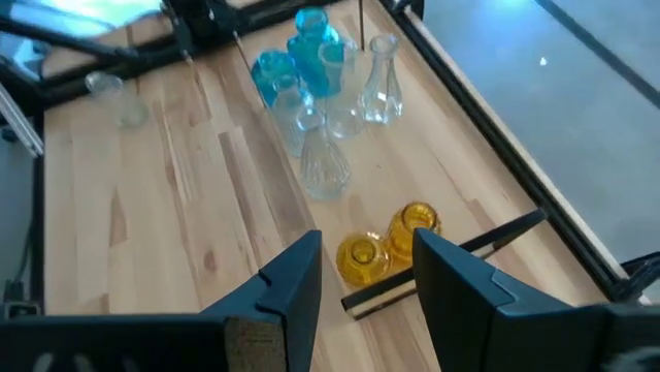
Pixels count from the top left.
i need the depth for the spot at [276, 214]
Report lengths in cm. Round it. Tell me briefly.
The spot at [276, 214] has a depth from the camera of 52 cm.
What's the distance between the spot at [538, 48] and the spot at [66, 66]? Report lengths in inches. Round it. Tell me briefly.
Straight-line distance, the spot at [538, 48] to the spot at [66, 66]: 78 in.
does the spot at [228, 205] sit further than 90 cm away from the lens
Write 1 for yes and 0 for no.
0
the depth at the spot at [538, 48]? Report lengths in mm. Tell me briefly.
In this image, the depth of the spot at [538, 48] is roughly 1728 mm.
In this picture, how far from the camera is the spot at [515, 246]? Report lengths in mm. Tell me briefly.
In this image, the depth of the spot at [515, 246] is roughly 463 mm.
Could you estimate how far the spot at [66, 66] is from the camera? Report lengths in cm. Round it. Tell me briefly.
The z-distance from the camera to the spot at [66, 66] is 71 cm.
